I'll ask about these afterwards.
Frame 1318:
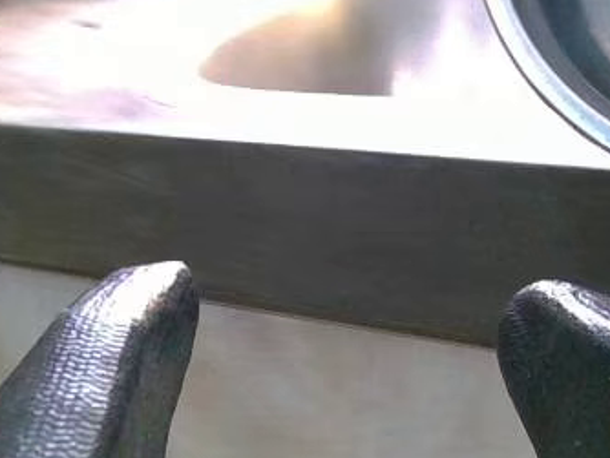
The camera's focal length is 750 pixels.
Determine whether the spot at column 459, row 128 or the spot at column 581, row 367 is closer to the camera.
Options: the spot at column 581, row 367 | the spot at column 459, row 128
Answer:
the spot at column 581, row 367
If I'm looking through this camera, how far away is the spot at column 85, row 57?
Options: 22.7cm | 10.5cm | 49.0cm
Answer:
49.0cm
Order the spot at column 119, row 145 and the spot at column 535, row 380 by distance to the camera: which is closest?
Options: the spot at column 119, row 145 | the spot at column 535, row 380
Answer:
the spot at column 535, row 380
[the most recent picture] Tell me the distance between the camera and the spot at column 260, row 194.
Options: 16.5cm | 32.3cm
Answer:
32.3cm
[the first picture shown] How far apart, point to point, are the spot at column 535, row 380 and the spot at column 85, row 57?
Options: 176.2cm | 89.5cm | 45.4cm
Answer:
45.4cm
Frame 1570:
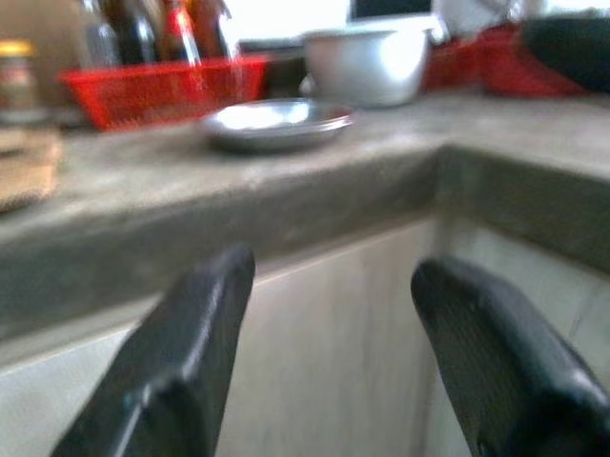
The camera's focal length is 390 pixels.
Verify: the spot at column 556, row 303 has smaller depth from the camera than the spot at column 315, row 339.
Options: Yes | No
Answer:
Yes
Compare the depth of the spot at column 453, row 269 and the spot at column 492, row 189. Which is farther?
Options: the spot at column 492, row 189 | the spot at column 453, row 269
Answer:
the spot at column 492, row 189
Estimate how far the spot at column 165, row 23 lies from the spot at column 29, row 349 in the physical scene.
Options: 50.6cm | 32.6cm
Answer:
50.6cm
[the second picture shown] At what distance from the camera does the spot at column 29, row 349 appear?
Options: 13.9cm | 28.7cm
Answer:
28.7cm
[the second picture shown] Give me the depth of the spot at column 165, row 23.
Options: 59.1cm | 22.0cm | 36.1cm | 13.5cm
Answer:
59.1cm
